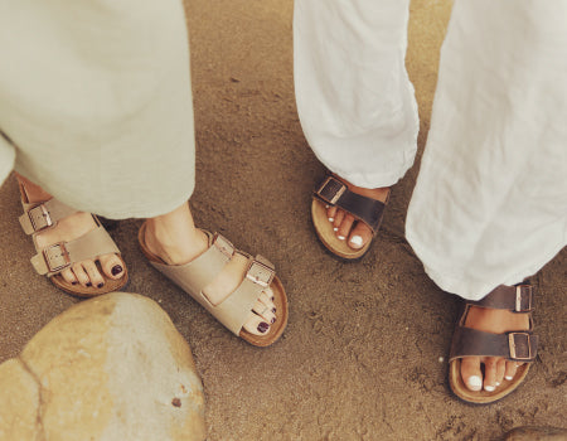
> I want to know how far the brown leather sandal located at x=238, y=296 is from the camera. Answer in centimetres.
Around 86.9 cm.
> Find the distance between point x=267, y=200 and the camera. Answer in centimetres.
Around 99.9 cm.
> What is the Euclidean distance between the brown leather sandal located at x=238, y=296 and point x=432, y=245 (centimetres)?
Around 25.2 cm.
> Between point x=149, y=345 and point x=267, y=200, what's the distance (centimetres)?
Around 29.2 cm.
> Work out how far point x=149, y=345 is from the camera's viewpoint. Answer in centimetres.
Around 81.6 cm.
